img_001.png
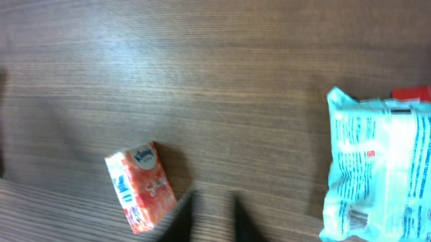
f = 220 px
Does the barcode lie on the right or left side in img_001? right
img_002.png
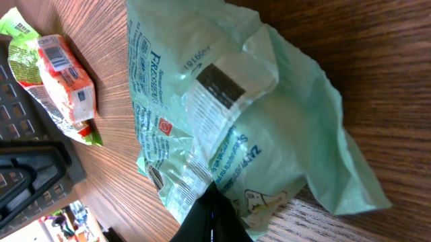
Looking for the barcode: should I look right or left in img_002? left
